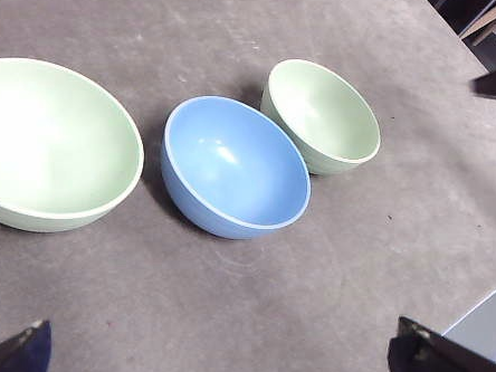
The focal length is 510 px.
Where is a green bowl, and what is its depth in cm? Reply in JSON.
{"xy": [321, 111], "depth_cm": 58.3}
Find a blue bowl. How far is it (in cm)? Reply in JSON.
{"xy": [234, 171], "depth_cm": 47.6}
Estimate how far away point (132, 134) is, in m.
0.39
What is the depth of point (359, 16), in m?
0.81
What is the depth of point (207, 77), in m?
0.55
